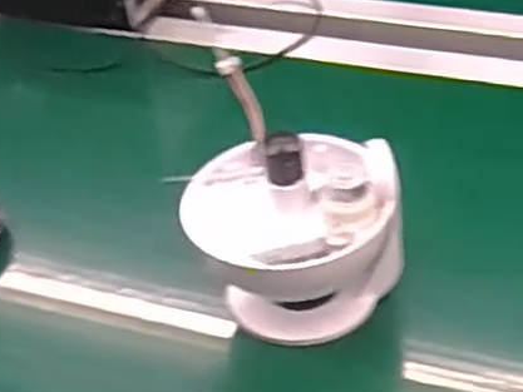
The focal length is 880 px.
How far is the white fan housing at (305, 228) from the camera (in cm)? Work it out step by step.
Opposite edges: (180, 225), (402, 225)
Physical size ≈ 13.3 cm
Apparent size = 402 - 180 = 222 px
Depth = focal length · physical size / apparent size = 880 · 13.3 / 222 = 52.7 cm
